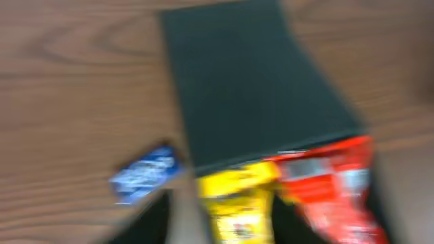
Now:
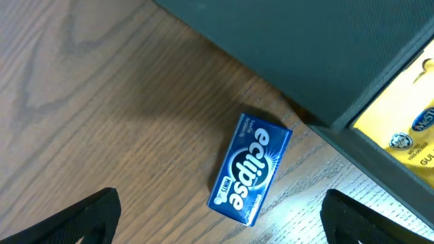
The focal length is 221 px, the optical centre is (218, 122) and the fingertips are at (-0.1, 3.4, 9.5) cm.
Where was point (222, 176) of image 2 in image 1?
[130, 169]
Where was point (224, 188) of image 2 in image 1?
[125, 175]
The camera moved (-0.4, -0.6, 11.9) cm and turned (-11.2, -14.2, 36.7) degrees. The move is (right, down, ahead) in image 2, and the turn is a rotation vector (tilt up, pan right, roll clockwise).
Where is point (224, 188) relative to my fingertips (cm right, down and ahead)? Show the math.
In image 1: (125, 175)
Lens distortion: small
Corrected for the turn = (125, 175) rotated by (11.2, 14.2, -36.7) degrees = (216, 156)
Shift in y = 156 − 188 = -32 px
Pixels from centre = 156 − 122 = 34 px
Depth = (focal length × move down − pixels from centre × move ahead) ÷ shift = (221 × (-0.6) − 34 × 11.9) ÷ (-32) = (-132.6 − 404.6) ÷ (-32) = -537.2 ÷ (-32) = 16.8 cm
Right of the camera = (x − centre x) × depth ÷ focal length = (224 − 218) × 16.8 ÷ 221 = 0.5 cm
Down from the camera = (y − centre y) × depth ÷ focal length = (188 − 122) × 16.8 ÷ 221 = 5.0 cm
Offset = (right, down, depth) − fingertips = (0.5, 5.0, 16.8) − (-0.1, 3.4, 9.5) = (0.6, 1.6, 7.3) cm
Is that point where the fingertips would close? no
